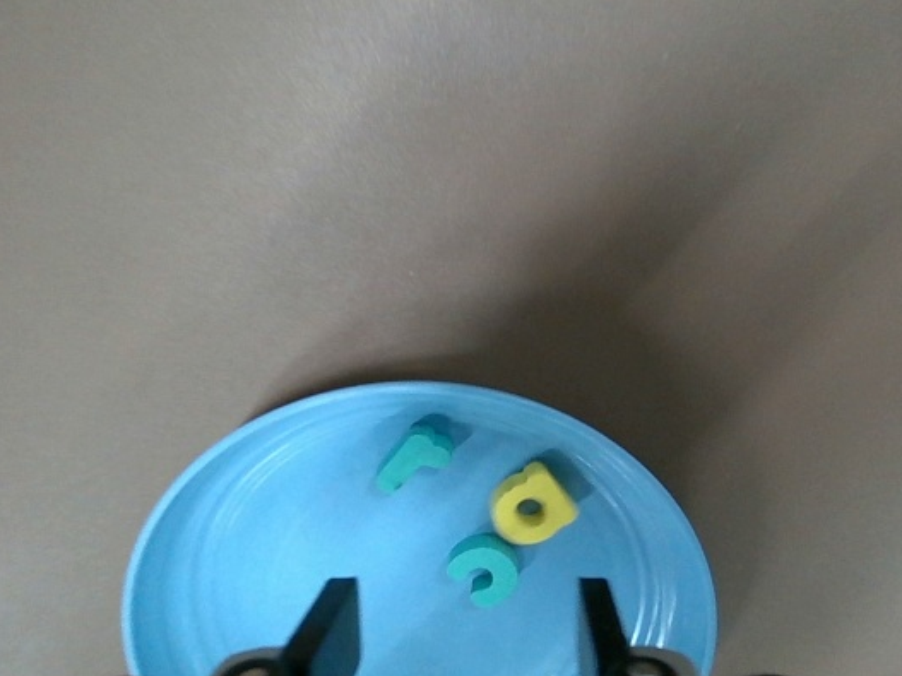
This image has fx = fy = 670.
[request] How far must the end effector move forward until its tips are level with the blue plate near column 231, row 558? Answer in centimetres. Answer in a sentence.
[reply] The along-axis distance from the fingertips to the blue plate near column 231, row 558 works out to 6.5 cm.
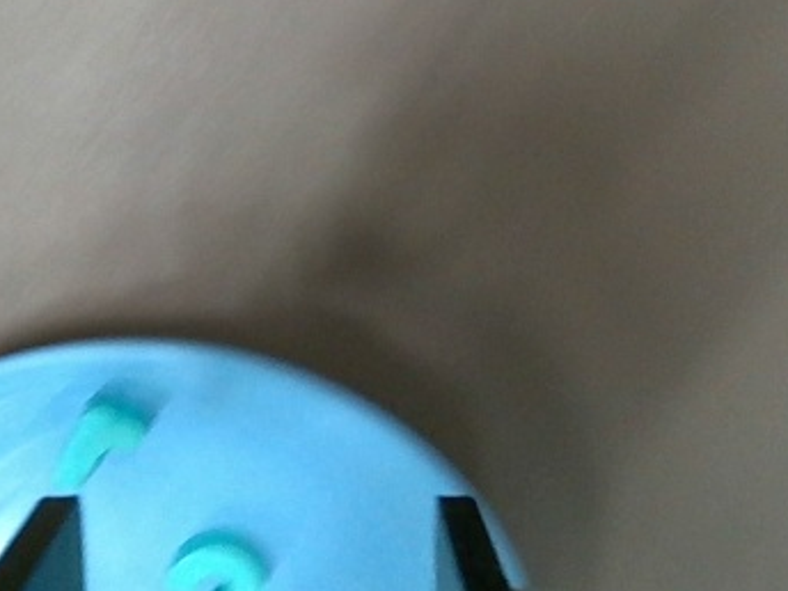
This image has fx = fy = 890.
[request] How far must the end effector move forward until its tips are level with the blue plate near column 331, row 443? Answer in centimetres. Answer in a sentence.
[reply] The along-axis distance from the fingertips to the blue plate near column 331, row 443 works out to 5.5 cm.
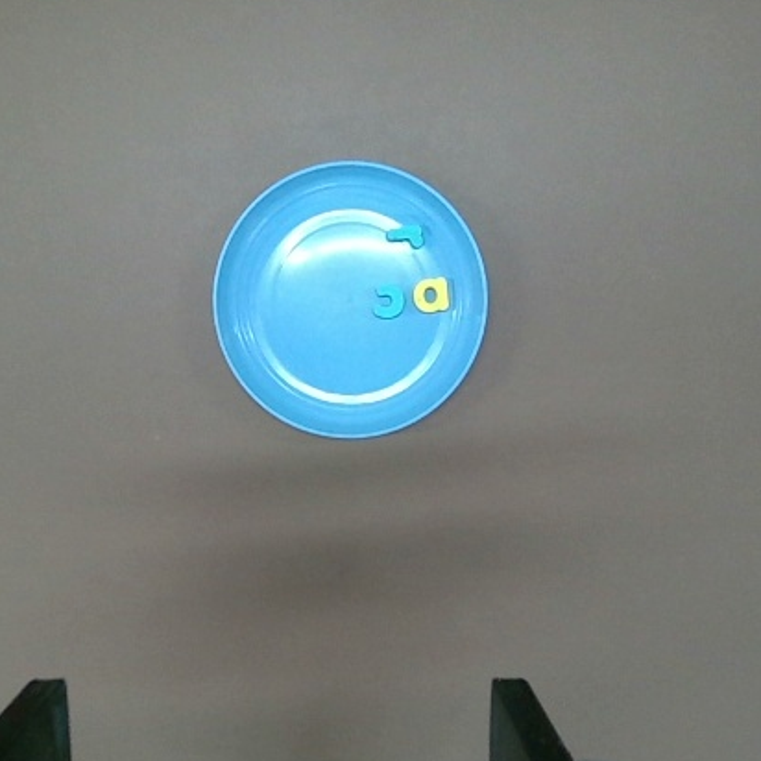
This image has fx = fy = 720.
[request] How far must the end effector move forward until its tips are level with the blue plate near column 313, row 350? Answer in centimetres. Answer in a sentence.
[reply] The along-axis distance from the fingertips to the blue plate works out to 38.6 cm.
